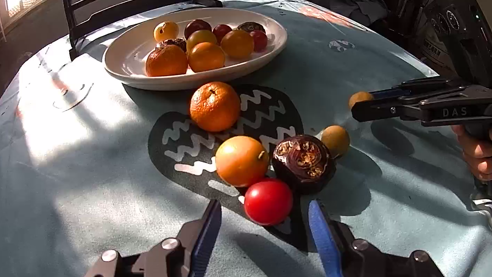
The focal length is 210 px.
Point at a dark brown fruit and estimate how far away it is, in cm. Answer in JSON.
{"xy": [302, 161], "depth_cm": 14.6}
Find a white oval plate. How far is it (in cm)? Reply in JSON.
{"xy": [125, 55], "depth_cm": 24.2}
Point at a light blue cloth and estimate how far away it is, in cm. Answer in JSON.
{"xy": [104, 189], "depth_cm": 13.4}
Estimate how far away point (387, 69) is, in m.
0.291
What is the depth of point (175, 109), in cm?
19.4
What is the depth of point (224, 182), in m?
0.154
